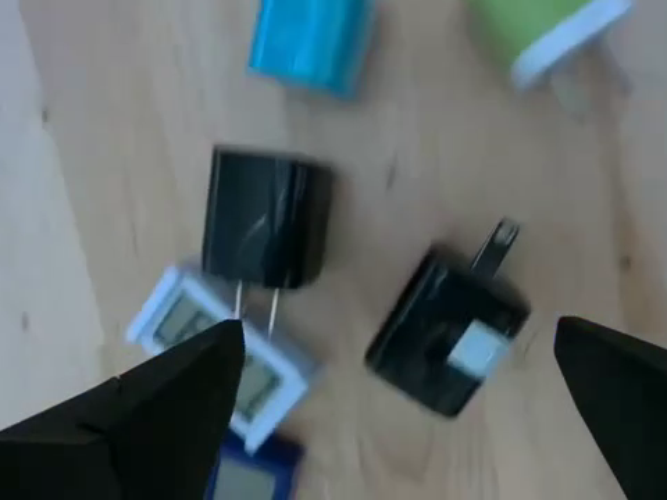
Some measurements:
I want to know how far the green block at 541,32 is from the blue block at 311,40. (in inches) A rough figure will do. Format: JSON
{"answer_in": 2}
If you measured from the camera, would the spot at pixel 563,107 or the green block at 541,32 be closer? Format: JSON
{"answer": "green block at 541,32"}
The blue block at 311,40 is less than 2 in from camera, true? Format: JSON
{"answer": false}
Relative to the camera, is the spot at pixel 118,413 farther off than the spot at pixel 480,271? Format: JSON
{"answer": false}
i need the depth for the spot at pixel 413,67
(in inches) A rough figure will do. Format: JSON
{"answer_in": 6}
